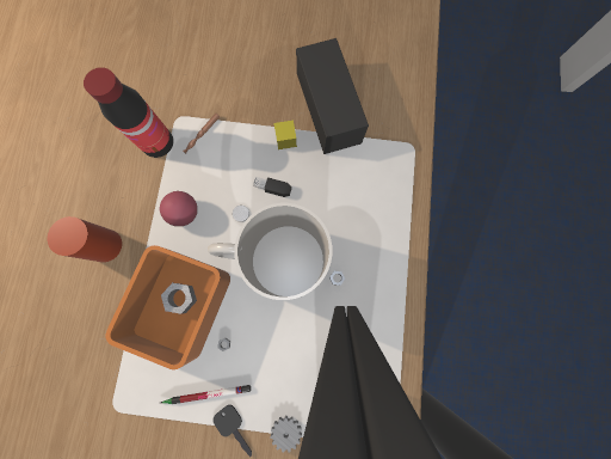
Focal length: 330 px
what is distance of the plug at [273, 187] to the camera Answer: 0.413 meters.
the depth at the coin at [240, 213]? Answer: 0.418 meters.
Tell me how far it is between the mug at [281, 251] and the bin at [158, 325]. Answer: 0.168 meters.
Find the distance between the bin at [158, 325] and the camera. Answer: 0.390 meters.
